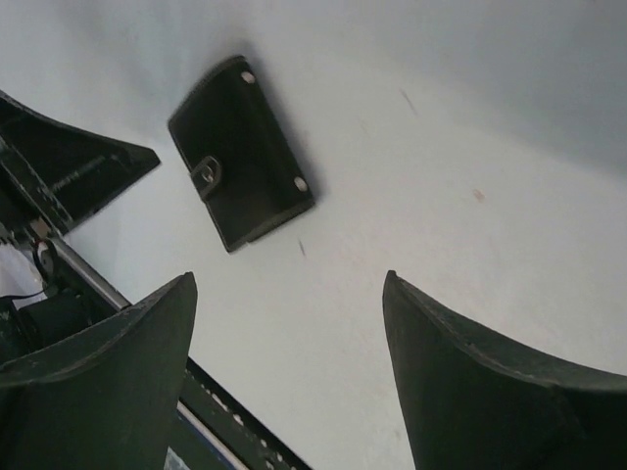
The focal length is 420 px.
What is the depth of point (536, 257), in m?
0.20
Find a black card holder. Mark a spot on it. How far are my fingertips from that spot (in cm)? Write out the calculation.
Where the fingertips would meet: at (288, 283), depth: about 14.9 cm
Black card holder: at (247, 176), depth: about 26.0 cm
Ahead = object depth - fingertip depth = 26.0 - 14.9 = 11.1 cm
Right of the fingertips: about -2.6 cm
Down from the fingertips: about -5.3 cm
Total distance = sqrt(ahead^2 + right^2 + down^2) = sqrt(11.1^2 + (-2.6)^2 + (-5.3)^2) = 12.6 cm
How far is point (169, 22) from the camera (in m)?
0.30
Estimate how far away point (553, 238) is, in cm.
18.9
